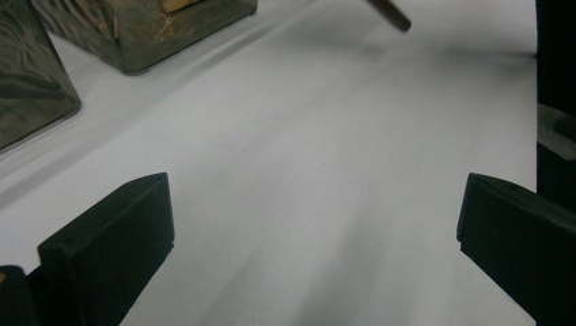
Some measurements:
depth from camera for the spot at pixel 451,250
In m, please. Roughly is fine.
0.15 meters.
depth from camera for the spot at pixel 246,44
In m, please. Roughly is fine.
0.25 meters.
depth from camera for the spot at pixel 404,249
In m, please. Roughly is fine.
0.15 meters.
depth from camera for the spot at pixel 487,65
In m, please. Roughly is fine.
0.29 meters.
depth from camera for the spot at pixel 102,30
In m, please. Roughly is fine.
0.18 meters.
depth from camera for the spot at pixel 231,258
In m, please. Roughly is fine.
0.13 meters.
